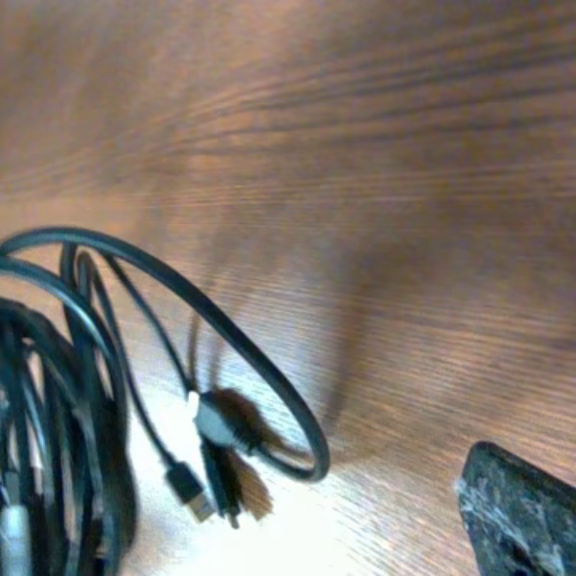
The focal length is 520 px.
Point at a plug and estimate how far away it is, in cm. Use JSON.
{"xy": [180, 477], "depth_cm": 28.9}
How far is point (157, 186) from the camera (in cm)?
34.0
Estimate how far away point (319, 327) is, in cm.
22.9
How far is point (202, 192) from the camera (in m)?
0.30
